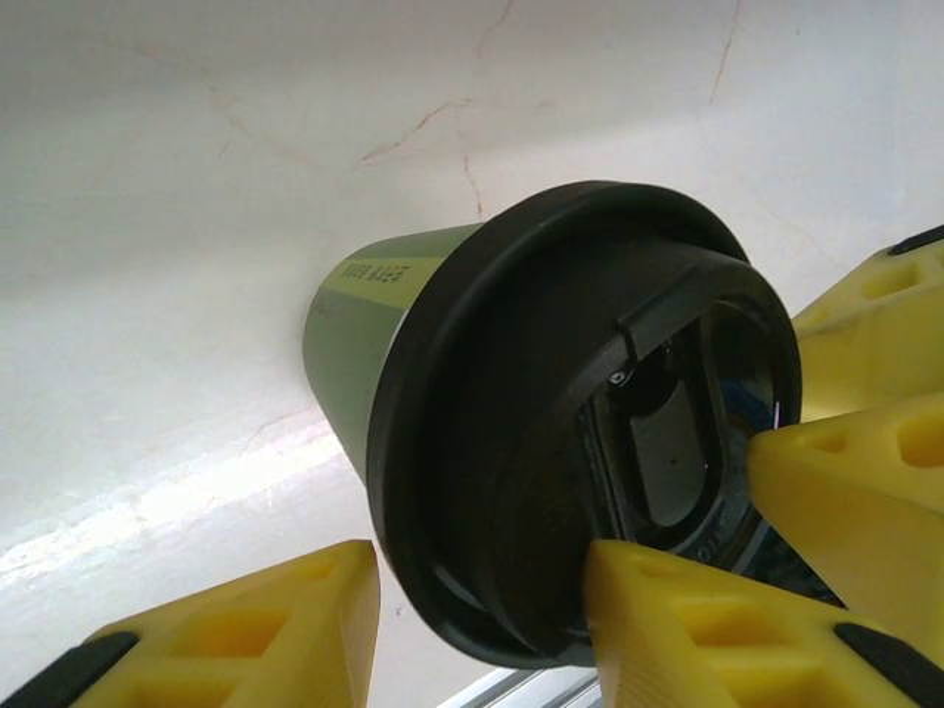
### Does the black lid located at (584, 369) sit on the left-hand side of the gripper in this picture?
no

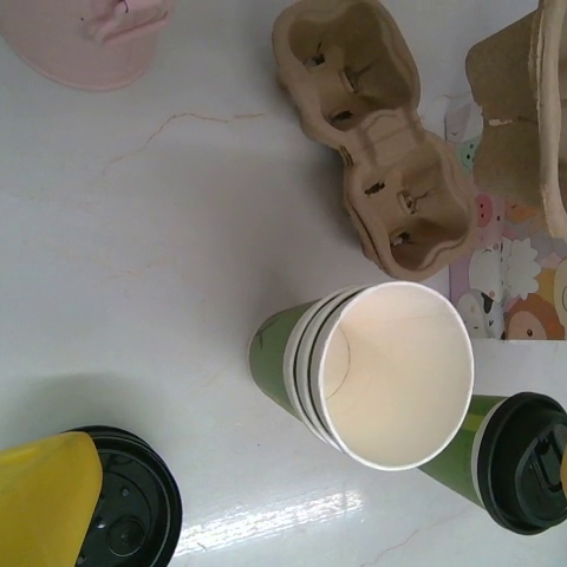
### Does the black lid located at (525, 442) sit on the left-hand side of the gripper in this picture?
no

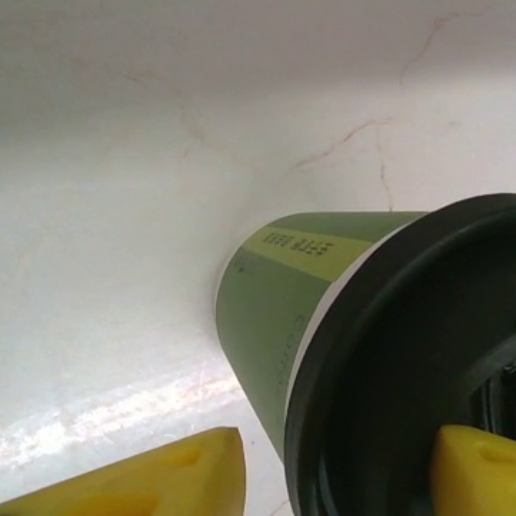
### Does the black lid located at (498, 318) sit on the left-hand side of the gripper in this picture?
no

